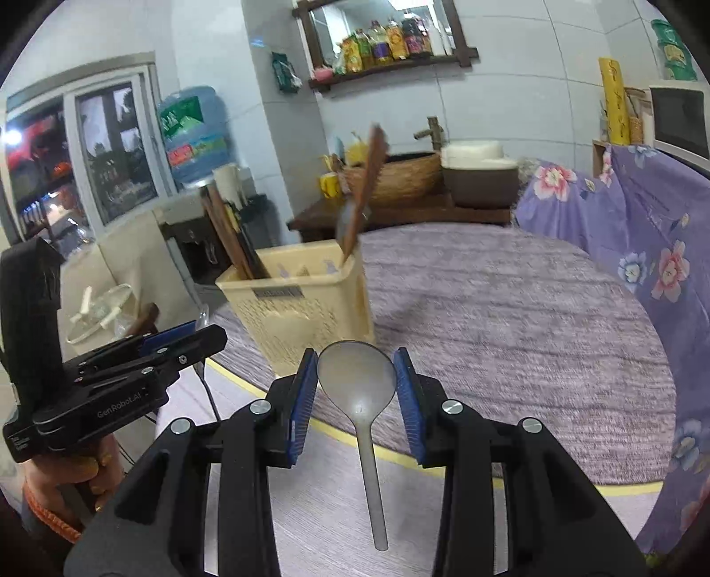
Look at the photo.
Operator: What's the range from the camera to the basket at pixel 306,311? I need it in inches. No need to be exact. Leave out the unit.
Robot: 9
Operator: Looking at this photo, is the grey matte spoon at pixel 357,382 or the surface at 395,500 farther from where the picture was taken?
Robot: surface at 395,500
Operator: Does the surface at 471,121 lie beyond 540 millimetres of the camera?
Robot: Yes.
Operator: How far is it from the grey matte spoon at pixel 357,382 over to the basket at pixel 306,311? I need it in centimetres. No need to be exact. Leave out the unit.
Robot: 12
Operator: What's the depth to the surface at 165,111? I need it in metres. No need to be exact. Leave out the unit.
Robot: 0.68
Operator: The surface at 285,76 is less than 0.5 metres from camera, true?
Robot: No.
